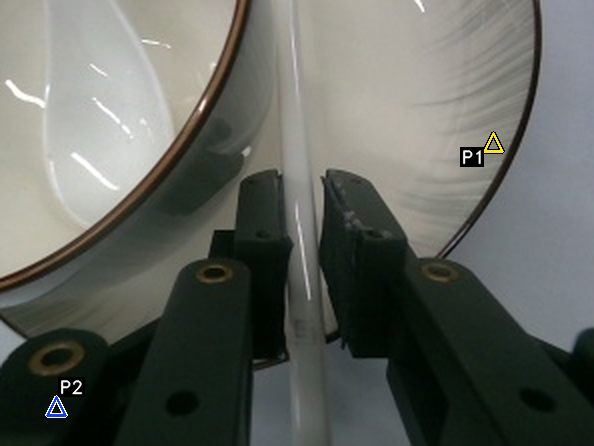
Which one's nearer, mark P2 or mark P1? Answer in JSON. {"value": "mark P2"}
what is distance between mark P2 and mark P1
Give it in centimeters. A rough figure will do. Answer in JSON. {"value_cm": 10}
